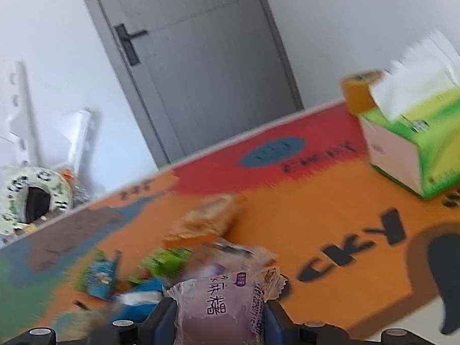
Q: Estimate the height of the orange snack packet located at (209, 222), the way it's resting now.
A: I'd say 1.4 in.
